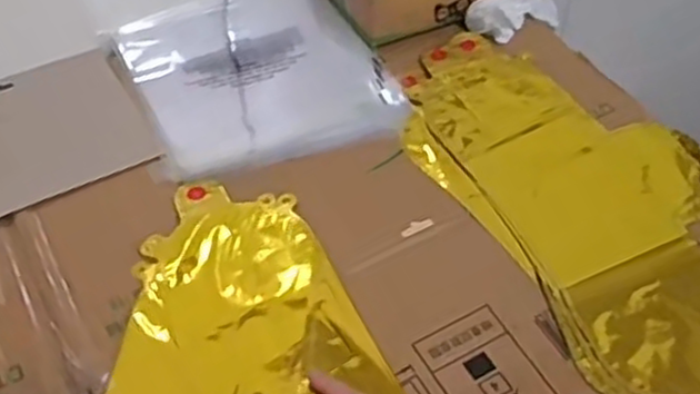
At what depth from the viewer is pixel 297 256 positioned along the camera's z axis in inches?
23.47

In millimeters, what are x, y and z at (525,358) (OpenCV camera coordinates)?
(123, 113, 537)

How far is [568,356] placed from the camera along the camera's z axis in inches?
21.13

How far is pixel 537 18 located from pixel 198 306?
1.491ft

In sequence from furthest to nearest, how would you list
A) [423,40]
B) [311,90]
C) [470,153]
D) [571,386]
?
[311,90], [423,40], [470,153], [571,386]

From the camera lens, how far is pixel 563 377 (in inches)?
20.68

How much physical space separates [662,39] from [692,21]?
76 mm

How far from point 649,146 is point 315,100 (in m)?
0.35

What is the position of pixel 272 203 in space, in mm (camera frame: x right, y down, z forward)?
(-61, 5, 628)

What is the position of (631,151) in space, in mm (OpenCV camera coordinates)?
(243, -39, 665)

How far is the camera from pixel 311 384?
0.52 metres

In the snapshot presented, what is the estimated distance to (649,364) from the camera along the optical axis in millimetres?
533

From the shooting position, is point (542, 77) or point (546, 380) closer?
point (546, 380)

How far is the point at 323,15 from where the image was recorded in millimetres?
831

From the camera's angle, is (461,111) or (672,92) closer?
(461,111)

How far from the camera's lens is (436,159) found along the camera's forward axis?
66.4 cm

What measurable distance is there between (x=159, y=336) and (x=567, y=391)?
28.5 cm

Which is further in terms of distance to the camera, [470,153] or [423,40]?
[423,40]

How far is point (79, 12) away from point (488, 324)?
0.48 meters

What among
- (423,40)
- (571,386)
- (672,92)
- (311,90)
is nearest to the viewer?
(571,386)

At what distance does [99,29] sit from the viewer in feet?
2.50

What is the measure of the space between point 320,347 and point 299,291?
0.154ft

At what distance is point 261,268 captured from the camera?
0.58 m
